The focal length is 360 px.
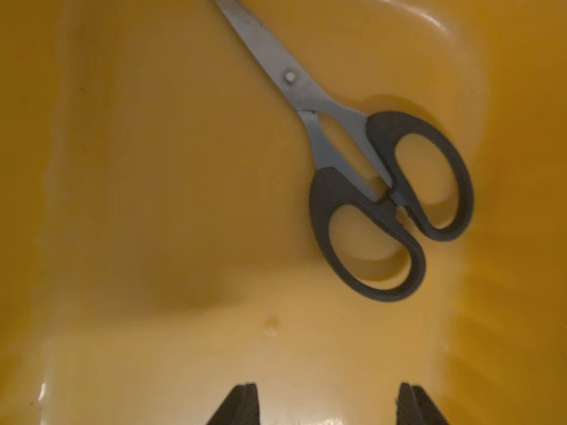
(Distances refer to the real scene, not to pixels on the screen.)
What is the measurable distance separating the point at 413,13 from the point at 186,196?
3.54 inches

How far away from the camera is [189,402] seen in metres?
0.124

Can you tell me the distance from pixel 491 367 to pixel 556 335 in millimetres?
28

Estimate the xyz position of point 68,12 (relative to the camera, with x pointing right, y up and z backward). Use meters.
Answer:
(-0.056, 0.050, -0.103)

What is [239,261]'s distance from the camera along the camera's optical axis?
0.119m

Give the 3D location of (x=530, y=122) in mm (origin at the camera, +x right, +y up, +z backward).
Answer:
(76, 26, -101)

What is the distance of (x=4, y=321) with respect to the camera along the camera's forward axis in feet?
0.355

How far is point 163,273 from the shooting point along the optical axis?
4.61 inches

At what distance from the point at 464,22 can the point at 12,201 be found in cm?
13.8

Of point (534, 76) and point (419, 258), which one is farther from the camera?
point (419, 258)

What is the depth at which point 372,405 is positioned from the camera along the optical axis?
0.437 feet

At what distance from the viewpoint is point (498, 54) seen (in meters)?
0.106

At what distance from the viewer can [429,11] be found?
0.361ft

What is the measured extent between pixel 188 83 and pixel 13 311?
74mm

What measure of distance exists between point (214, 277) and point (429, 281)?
75 millimetres

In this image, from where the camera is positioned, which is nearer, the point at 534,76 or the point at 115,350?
the point at 534,76

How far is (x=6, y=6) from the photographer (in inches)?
3.57

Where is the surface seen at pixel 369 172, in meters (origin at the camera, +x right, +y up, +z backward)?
(0.029, 0.013, -0.120)

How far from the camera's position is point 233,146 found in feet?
0.371
